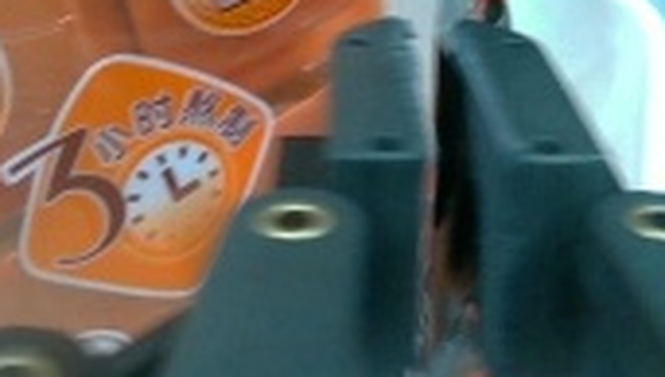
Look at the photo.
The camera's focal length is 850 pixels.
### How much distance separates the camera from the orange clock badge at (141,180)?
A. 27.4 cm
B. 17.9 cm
B.

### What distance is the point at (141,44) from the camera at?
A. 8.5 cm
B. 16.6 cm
B.

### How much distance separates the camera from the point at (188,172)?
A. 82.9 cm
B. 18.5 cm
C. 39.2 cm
B.

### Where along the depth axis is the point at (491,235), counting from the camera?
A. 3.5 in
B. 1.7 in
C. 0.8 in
A.

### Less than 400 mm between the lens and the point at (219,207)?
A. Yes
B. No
A.

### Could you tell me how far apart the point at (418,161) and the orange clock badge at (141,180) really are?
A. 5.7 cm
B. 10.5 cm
B.

